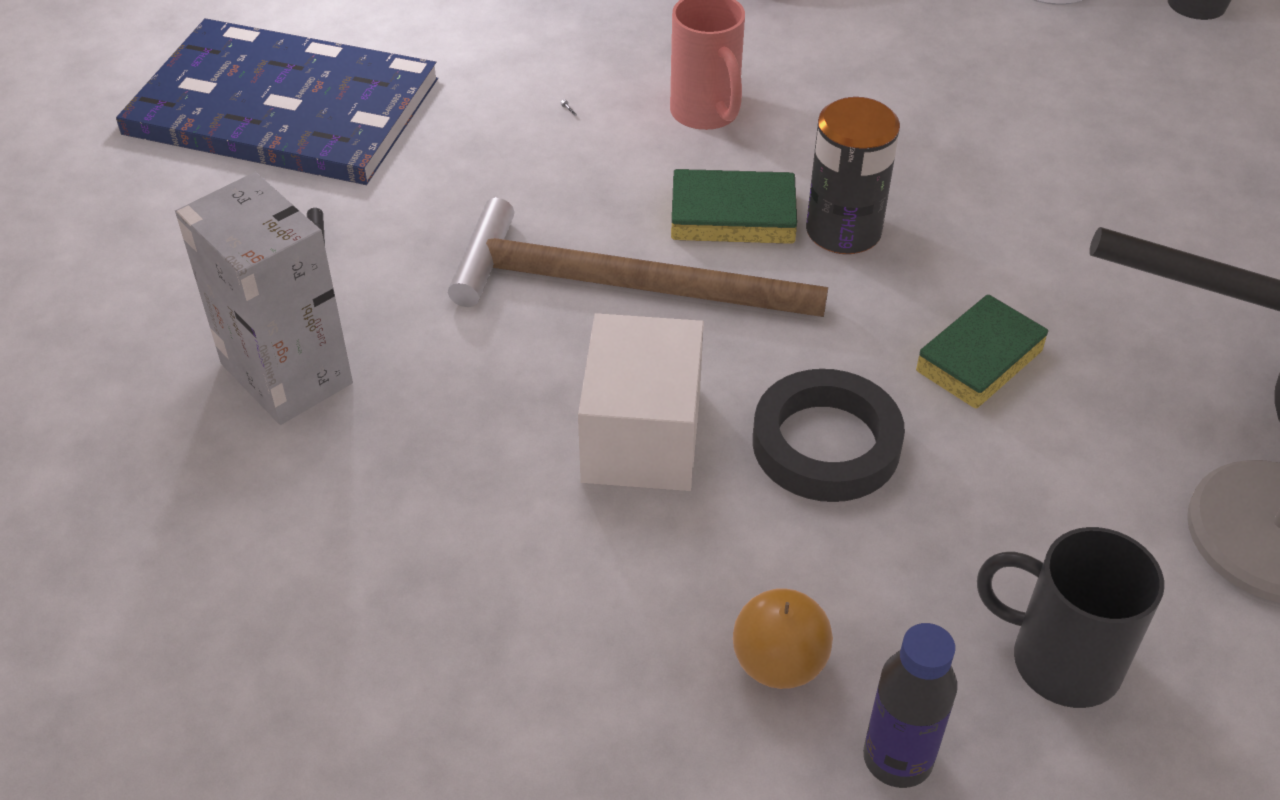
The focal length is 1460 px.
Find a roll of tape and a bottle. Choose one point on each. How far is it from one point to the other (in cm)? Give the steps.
Roll of tape: pixel (818, 472), depth ≈ 106.1 cm
Bottle: pixel (912, 707), depth ≈ 85.2 cm
Difference in the image plane ≈ 13.0 cm
Depth difference = 106.1 - 85.2 = 20.9 cm
Total distance = √(difference in the image plane² + depth difference²) = √(13.0² + 20.9²) = 24.6 cm
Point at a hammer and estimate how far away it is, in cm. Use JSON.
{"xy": [615, 271], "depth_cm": 120.8}
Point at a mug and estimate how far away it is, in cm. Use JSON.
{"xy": [706, 62], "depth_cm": 131.6}
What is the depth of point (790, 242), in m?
1.26
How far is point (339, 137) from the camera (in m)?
1.33
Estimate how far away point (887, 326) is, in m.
1.20
